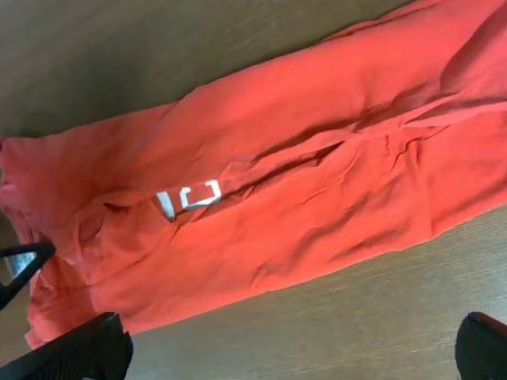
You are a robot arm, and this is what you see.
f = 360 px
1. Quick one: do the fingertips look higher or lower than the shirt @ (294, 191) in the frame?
lower
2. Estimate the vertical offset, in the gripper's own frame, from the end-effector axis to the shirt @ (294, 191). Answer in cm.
down: 8
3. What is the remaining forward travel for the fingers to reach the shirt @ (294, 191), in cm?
28
